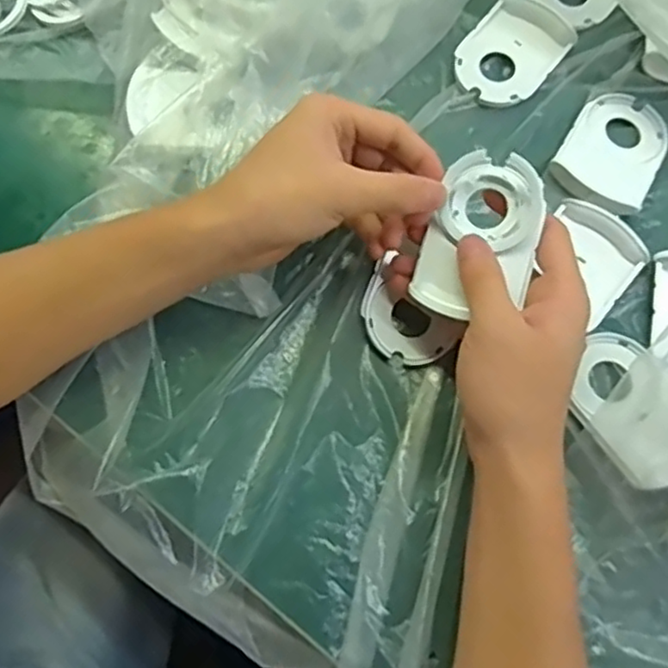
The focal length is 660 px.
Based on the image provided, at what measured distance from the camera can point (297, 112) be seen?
325mm

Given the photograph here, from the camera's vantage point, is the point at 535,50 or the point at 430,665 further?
the point at 535,50

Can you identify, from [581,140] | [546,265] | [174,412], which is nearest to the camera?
[546,265]

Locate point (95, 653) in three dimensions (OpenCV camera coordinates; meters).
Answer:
(-0.172, 0.230, 0.499)

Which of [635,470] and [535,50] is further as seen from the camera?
[535,50]

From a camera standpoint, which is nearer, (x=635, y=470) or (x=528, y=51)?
(x=635, y=470)

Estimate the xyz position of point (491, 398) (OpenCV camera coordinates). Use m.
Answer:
(0.071, 0.028, 0.302)

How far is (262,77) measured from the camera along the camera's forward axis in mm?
377

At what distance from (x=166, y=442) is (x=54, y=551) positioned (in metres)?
0.24

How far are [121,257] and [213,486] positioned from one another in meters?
0.12

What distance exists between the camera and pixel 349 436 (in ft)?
1.18

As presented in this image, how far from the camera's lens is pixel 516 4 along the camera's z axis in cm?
42.8

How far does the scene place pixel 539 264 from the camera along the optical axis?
0.33 meters

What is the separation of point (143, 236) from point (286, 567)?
17.8 cm

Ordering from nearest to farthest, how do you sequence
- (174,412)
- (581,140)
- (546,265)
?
1. (546,265)
2. (174,412)
3. (581,140)

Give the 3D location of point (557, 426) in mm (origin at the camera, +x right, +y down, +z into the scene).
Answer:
(102, 42, 308)

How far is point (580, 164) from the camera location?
40.1 cm

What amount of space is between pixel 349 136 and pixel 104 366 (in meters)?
0.18

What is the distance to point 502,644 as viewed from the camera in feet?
0.96

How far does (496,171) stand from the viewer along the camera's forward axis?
0.34 metres

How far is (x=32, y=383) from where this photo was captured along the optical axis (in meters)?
0.34

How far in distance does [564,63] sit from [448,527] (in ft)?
0.99
